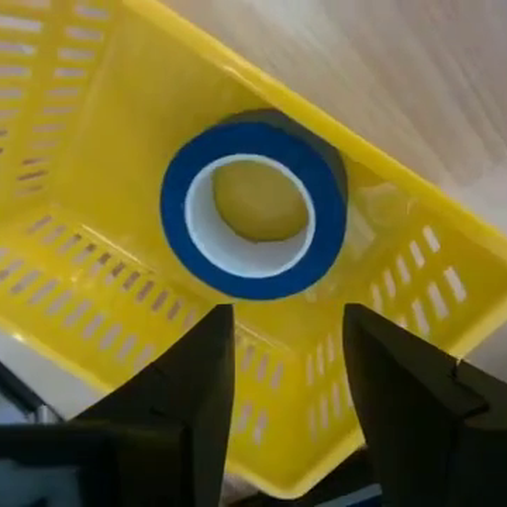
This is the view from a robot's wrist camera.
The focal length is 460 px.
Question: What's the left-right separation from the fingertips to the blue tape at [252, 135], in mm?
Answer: I'd say 11 millimetres left.

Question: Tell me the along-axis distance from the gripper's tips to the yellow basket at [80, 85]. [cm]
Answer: About 7.7 centimetres, forward only.

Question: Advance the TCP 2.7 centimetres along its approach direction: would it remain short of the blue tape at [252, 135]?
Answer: yep

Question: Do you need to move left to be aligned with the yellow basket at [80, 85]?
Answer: yep

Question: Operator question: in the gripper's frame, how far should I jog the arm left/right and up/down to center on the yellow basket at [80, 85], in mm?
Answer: The gripper should go 73 millimetres left and 55 millimetres up.

